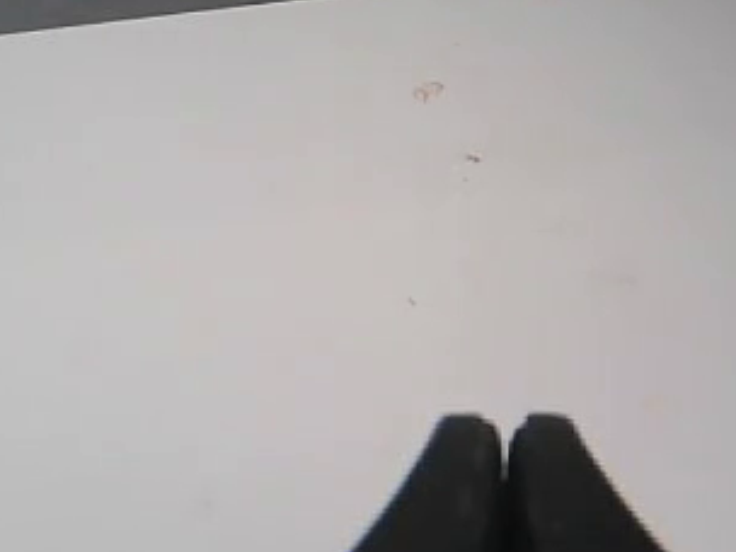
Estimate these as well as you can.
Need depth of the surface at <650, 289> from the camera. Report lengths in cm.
42.4cm or so.
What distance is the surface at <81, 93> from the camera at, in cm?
Approximately 60.8cm.
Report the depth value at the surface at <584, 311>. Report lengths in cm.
The surface at <584, 311> sits about 42.0cm away.
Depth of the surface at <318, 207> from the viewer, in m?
Depth: 0.497m.
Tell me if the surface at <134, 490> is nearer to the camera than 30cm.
No
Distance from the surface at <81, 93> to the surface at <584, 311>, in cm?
About 30.7cm.
